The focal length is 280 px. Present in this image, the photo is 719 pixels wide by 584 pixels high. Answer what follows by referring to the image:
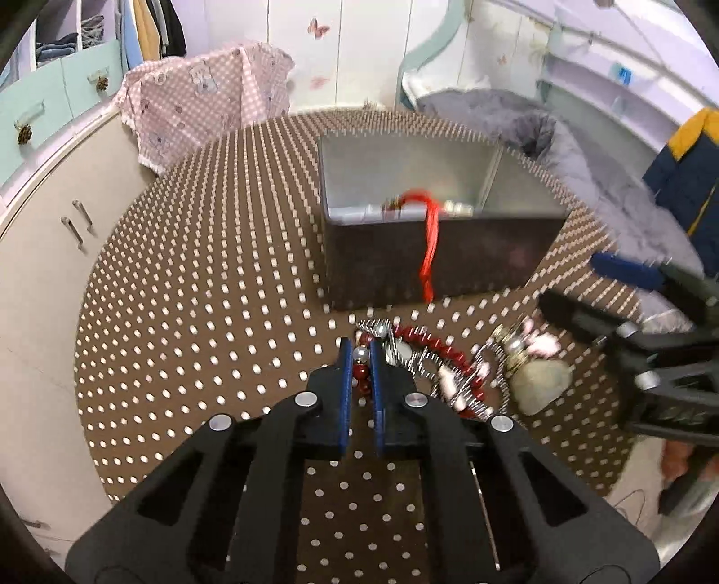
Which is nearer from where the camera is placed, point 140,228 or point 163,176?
point 140,228

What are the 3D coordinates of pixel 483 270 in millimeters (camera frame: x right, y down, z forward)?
(70, -4, 149)

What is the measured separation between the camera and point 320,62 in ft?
3.85

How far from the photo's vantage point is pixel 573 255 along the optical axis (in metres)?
0.20

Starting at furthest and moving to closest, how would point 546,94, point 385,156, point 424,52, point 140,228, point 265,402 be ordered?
point 546,94 → point 424,52 → point 140,228 → point 385,156 → point 265,402

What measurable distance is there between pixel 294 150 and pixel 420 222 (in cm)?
23.7

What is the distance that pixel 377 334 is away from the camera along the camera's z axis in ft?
0.47

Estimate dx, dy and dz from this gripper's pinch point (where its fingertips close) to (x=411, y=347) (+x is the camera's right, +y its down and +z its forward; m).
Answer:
(0.027, 0.002, 0.010)

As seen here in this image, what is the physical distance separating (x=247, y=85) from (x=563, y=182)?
1.01 meters

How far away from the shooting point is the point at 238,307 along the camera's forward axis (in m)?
0.16

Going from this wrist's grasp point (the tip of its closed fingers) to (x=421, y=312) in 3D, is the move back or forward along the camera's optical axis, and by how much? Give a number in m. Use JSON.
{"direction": "forward", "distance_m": 0.031}

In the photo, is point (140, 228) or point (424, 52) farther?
point (424, 52)

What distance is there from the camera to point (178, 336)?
143 millimetres

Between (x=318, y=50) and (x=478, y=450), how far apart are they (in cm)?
168.0

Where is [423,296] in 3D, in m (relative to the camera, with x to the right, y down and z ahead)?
(0.036, 0.011, 0.159)

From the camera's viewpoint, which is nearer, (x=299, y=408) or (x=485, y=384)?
(x=299, y=408)

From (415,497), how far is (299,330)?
0.11 m

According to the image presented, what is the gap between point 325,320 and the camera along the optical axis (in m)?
0.15

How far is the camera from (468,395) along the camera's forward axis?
123mm

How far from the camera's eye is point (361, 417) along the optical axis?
4.78 inches

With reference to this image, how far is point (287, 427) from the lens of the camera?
0.06m

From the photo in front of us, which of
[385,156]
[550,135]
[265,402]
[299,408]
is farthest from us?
[550,135]

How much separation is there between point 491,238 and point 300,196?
0.16 meters

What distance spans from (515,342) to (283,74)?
4.620 ft

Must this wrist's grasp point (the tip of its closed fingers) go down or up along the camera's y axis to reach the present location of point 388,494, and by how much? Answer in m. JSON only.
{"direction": "down", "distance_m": 0.062}

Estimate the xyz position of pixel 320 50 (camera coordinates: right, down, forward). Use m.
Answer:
(-0.219, -1.231, 1.121)

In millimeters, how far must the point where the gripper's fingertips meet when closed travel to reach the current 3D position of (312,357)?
27
